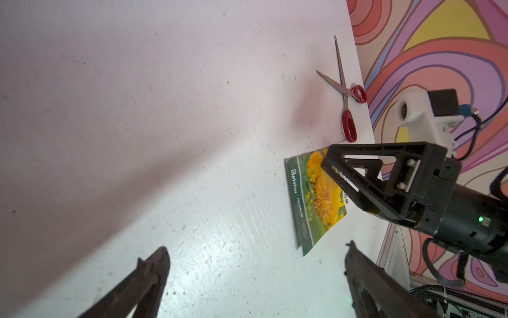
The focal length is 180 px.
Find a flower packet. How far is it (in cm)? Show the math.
Pixel: (318, 206)
Edge pixels: (307, 152), (325, 233)
Size in pixels = √((325 - 307)² + (233 - 152)²) = 83 px
True size ≈ 11.5 cm
Depth = focal length · true size / size in pixels = 180 · 11.5 / 83 = 24.9 cm
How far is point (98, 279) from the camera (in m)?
0.103
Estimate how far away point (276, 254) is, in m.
0.198
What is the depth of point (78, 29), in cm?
10.2
